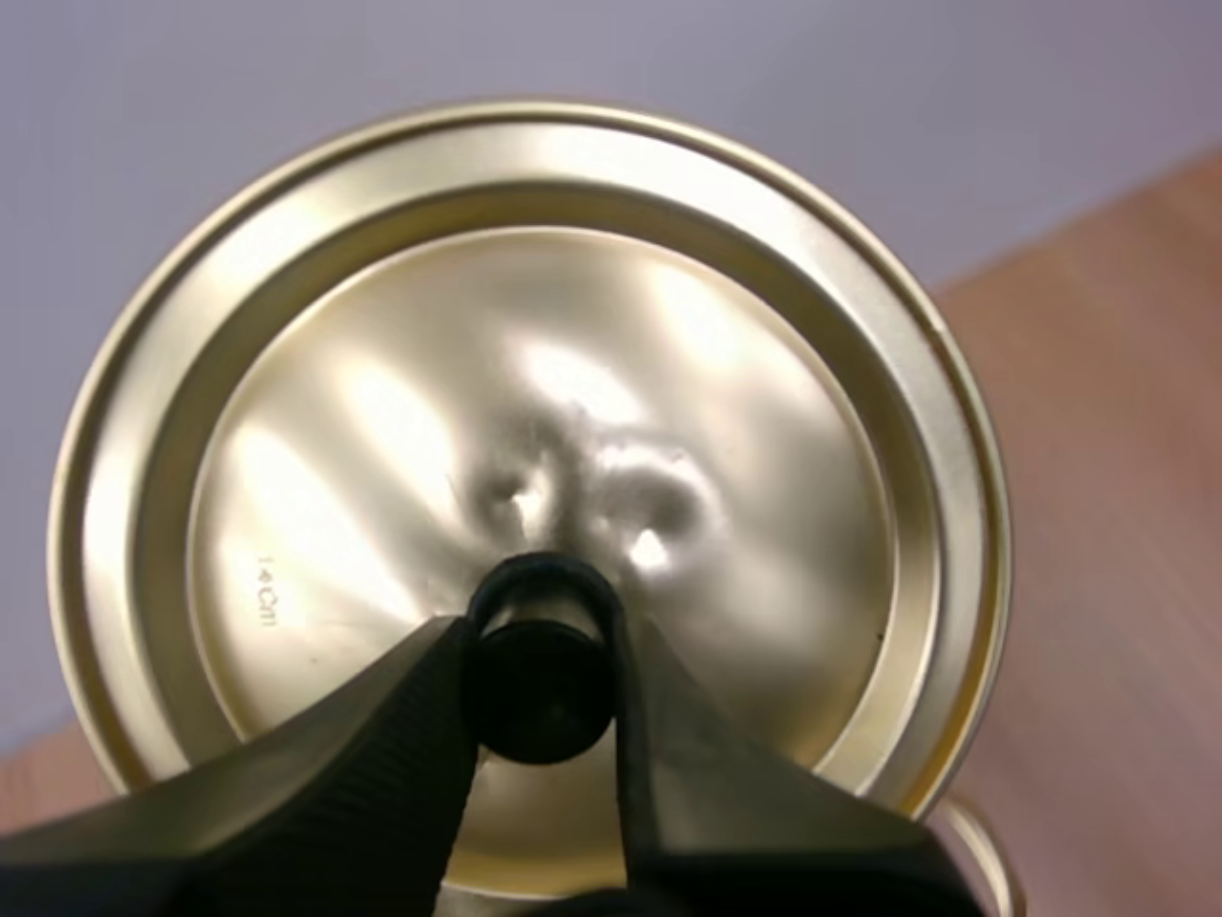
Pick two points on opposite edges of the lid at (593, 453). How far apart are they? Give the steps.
Real size ≈ 17.3 cm
Edge pixels: (67, 435), (998, 467)
Apparent size = √((998 − 67)² + (467 − 435)²) = 932 px
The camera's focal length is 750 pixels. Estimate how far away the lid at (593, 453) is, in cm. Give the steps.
Distance from the camera = focal length × real size ÷ apparent size = 750 × 17.3 ÷ 932 = 13.9 cm
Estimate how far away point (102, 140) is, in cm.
37.2
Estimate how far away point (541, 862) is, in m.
0.147
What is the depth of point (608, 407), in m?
0.147
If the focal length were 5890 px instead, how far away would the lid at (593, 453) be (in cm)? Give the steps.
Distance from the camera = focal length × real size ÷ apparent size = 5890 × 17.3 ÷ 932 = 109.3 cm
